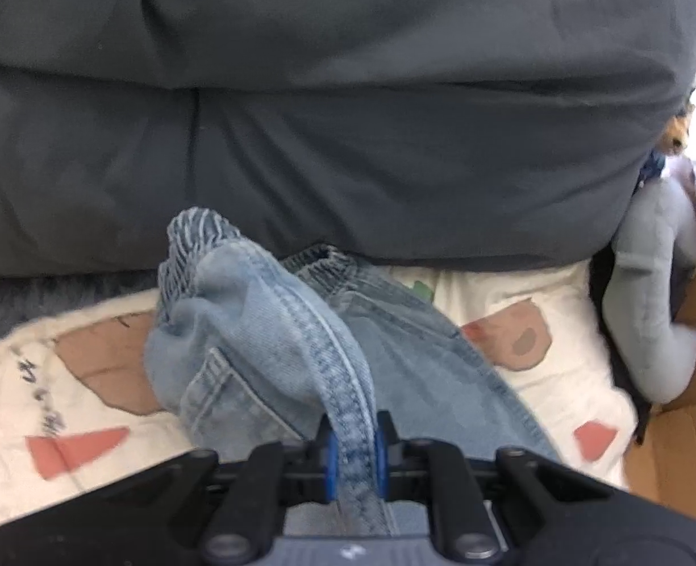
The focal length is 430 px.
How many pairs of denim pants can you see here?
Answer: One pair
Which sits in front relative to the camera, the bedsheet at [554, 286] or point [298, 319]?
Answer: point [298, 319]
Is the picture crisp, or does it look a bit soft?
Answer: A bit soft and grainy
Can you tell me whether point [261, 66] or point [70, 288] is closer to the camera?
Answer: point [261, 66]
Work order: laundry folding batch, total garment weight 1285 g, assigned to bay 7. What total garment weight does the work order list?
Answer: The work order lists a total garment weight of 1285 g.
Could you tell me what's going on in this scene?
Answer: A black gripper is pinching a piece of faded blue denim clothing with an elasticated waist. The garment lies on a cream fabric printed with brown and reddish shapes, with a large dark grey padded item behind it. Something grey and rounded sits off to the right.
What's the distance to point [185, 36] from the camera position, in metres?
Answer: 0.188
